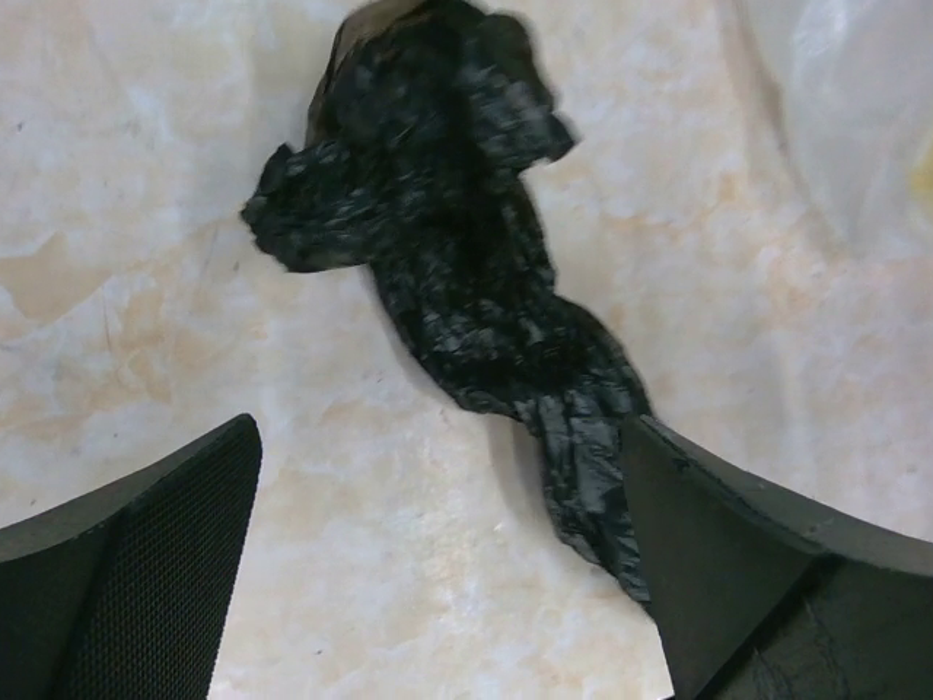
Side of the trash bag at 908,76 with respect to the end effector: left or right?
right

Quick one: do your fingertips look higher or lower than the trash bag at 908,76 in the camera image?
lower

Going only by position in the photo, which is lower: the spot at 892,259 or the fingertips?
the fingertips

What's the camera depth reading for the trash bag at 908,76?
~13.2 in

